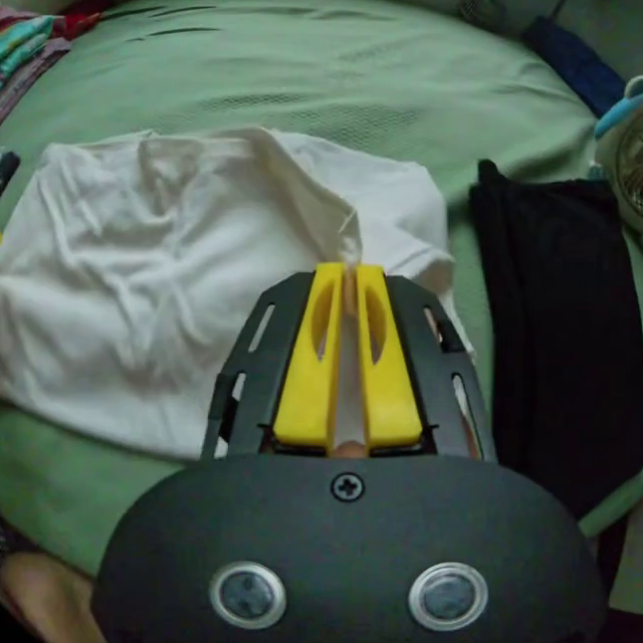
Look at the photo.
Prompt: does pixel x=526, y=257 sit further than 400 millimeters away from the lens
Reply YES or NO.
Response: NO

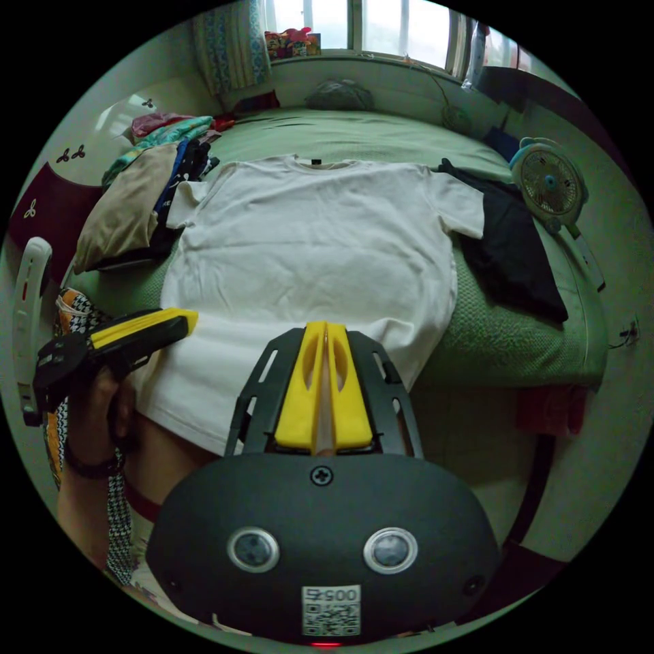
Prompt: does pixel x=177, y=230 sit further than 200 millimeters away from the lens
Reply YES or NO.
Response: YES

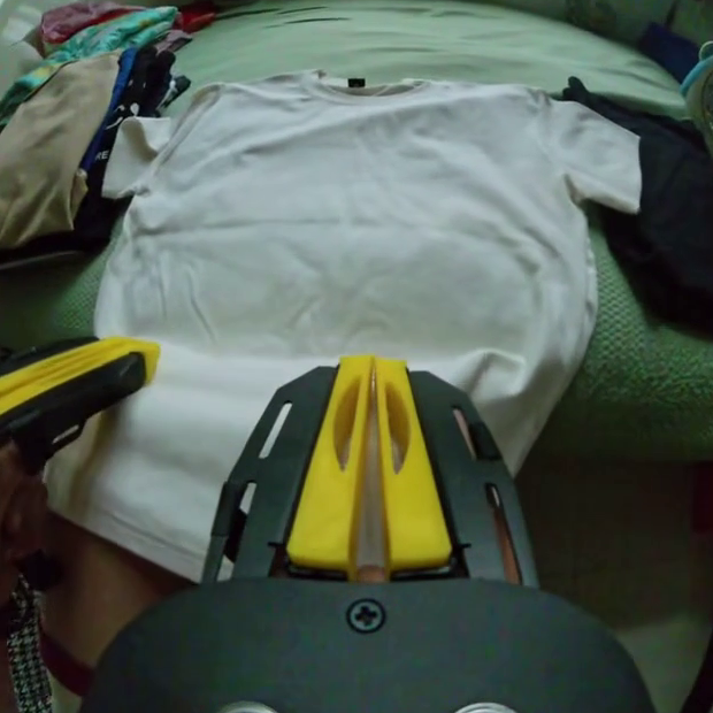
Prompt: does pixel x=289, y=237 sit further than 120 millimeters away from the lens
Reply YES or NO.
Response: YES

